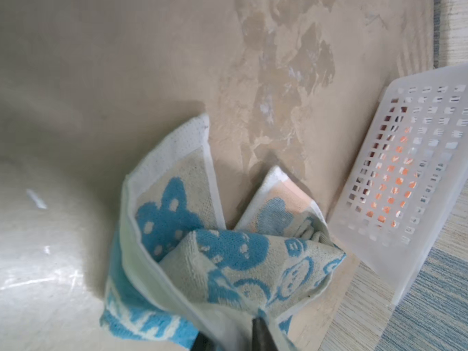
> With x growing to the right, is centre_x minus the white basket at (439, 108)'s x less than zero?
yes
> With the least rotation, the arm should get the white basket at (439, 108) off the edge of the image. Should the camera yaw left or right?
left
